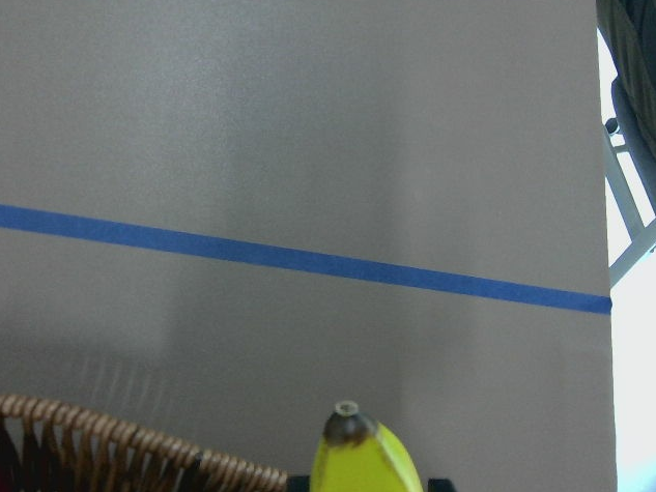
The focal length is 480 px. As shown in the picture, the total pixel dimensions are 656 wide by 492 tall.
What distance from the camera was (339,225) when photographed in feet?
0.795

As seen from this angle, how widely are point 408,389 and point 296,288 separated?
7.3cm

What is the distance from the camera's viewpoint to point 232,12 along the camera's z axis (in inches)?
10.01

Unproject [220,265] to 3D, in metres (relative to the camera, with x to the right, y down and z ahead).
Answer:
(-0.050, 0.009, 0.224)

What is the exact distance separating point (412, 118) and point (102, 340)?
19.2 cm

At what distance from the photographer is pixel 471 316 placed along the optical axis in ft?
0.816

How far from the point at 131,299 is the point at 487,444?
184mm

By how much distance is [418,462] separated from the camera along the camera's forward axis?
0.227 metres

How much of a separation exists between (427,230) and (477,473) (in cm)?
12.2

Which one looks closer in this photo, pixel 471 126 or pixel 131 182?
pixel 131 182

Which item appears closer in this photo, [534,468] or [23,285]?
[23,285]

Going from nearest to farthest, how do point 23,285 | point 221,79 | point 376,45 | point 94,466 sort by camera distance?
1. point 94,466
2. point 23,285
3. point 221,79
4. point 376,45

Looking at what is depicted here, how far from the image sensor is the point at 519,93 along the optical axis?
28.8cm

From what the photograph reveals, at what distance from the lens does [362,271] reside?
24.0 centimetres

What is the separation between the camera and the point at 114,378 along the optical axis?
20.3 centimetres

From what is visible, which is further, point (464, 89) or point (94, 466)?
point (464, 89)

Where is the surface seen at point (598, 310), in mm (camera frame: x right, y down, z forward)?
(153, 36, 269)

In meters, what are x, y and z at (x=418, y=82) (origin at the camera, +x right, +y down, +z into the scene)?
(0.051, -0.094, 0.273)

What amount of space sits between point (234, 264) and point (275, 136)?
0.229 ft

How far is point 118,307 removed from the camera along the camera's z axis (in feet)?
0.687

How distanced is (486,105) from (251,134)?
140 mm

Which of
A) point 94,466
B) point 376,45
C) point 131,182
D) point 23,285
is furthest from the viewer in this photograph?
point 376,45

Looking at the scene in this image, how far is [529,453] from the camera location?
24.1 cm
